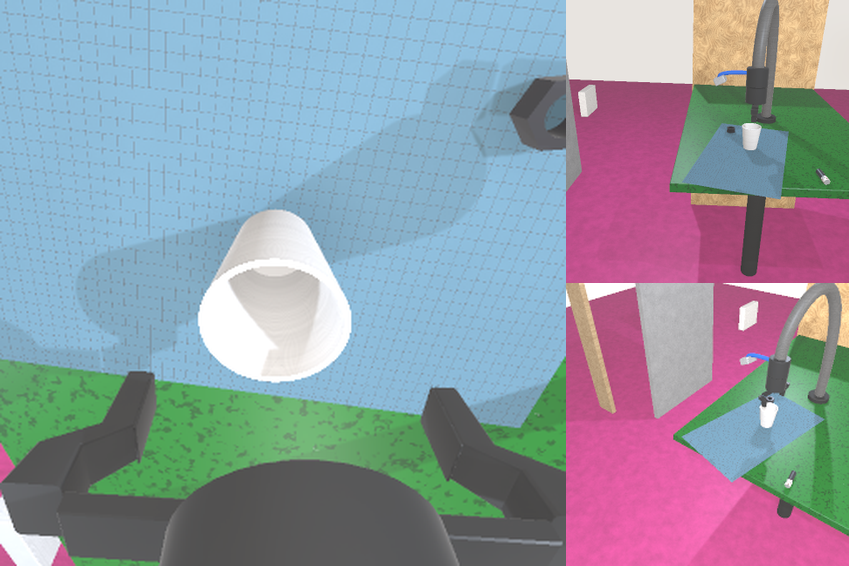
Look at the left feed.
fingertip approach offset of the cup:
8.6 cm
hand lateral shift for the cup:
left: 0.2 cm
